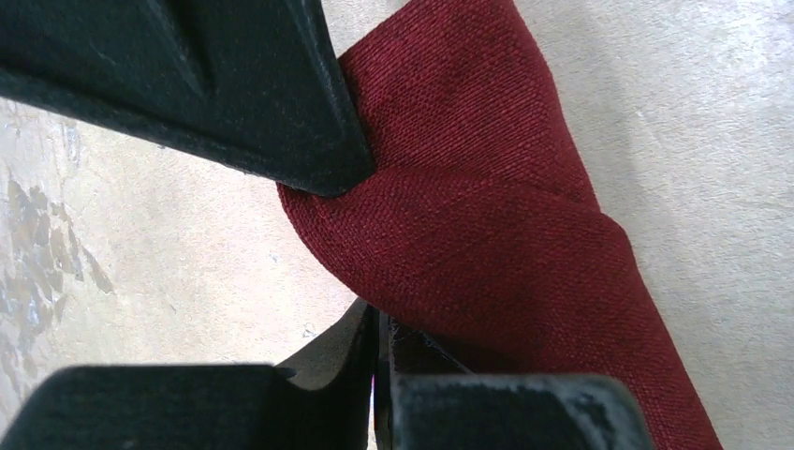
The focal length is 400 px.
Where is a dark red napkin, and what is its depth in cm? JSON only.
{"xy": [472, 241], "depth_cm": 8.4}
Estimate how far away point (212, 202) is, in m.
0.186
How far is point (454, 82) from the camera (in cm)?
8.4
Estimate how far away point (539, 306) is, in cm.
8.7
